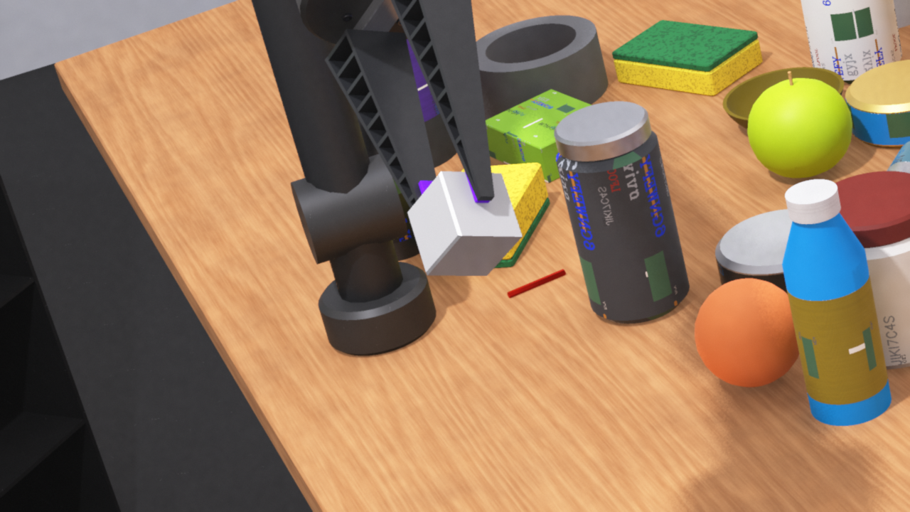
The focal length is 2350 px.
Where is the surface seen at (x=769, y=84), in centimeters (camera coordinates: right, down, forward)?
(24.2, -13.2, 180.6)

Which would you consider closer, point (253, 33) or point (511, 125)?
point (511, 125)

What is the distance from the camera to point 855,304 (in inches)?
53.32

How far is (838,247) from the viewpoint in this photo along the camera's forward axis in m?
1.343

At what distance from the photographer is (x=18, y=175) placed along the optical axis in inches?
170.36

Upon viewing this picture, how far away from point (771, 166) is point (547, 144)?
186 mm

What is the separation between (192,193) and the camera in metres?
1.929

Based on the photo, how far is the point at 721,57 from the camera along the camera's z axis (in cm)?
185.0

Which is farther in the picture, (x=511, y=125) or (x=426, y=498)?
(x=511, y=125)

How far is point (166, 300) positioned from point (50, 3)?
1.278 meters

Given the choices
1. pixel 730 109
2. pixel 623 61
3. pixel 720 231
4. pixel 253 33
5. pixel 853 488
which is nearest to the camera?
pixel 853 488

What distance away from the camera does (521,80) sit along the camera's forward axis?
1871 millimetres

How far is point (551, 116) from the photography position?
1.817m

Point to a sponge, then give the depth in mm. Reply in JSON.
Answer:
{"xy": [687, 57], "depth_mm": 1862}

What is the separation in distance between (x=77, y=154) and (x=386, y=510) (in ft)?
9.894

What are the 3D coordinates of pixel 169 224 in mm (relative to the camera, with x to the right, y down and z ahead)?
(-229, -25, 1884)

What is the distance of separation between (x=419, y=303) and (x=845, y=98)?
0.364m

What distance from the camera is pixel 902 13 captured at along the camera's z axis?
188.2 centimetres
